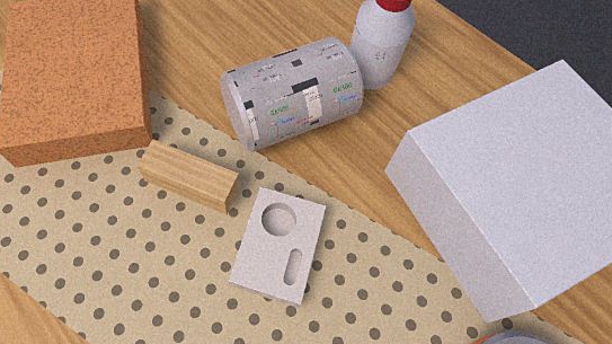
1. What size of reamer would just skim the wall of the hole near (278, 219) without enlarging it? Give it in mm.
29
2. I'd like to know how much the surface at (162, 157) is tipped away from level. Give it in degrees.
0
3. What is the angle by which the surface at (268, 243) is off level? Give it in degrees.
0
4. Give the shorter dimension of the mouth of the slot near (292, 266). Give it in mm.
10
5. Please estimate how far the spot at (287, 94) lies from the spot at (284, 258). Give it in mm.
131
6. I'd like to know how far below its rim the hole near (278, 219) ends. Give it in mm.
15
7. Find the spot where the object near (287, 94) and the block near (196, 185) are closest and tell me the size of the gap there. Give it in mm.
25
